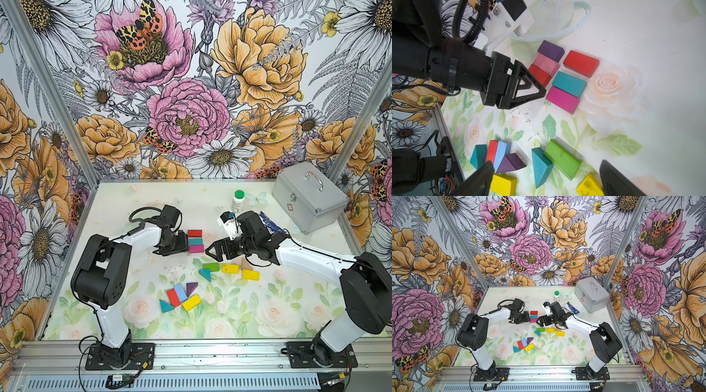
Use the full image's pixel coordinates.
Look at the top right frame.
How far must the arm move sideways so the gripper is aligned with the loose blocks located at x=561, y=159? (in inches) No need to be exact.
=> 1 inch right
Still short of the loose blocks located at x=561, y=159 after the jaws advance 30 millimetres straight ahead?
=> Yes
